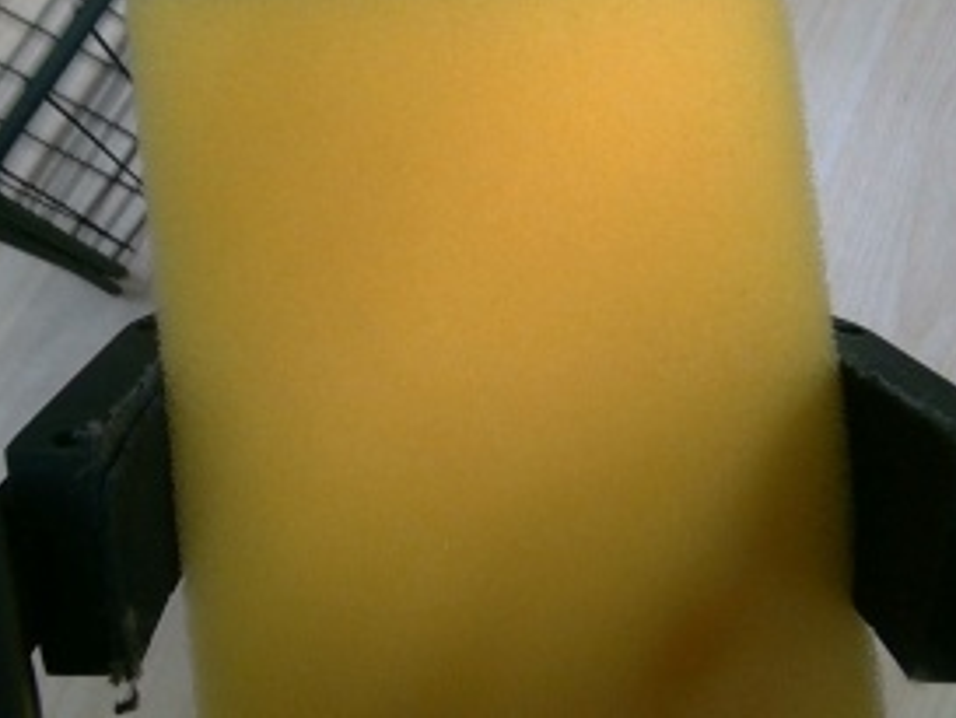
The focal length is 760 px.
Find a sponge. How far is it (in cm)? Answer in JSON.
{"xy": [495, 299], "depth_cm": 7.2}
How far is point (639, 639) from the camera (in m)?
0.07
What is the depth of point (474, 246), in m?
0.07
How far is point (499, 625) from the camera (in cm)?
7.4
